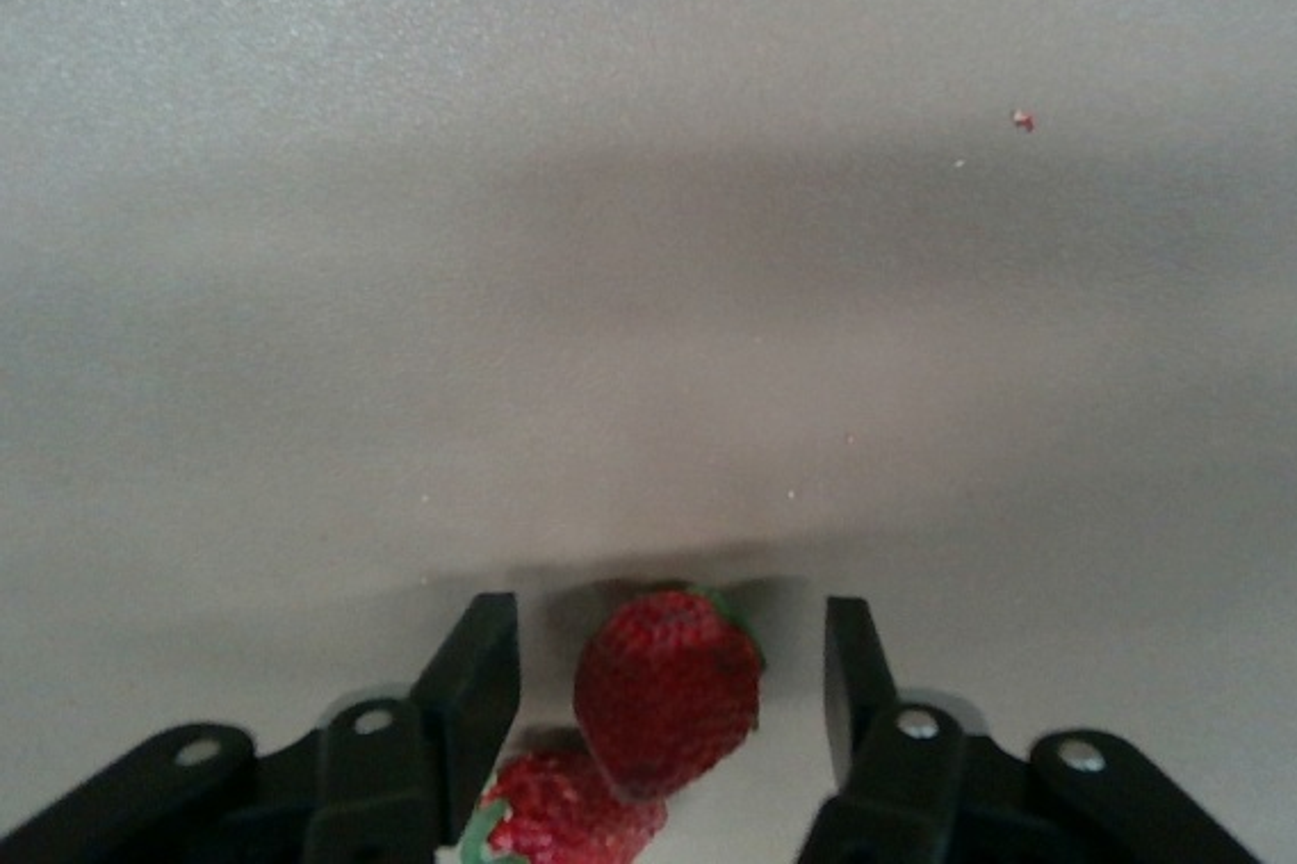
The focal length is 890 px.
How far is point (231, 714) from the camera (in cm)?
16.8
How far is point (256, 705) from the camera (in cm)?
16.8
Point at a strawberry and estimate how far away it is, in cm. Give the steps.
Position in the image: (666, 694)
Edges: (587, 737), (749, 636)
Apparent size = √((749 - 587)² + (737 - 636)²) = 191 px
Actual size ≈ 3.2 cm
Depth = focal length × actual size / apparent size = 890 × 3.2 / 191 = 14.9 cm
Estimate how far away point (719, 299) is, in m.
0.154
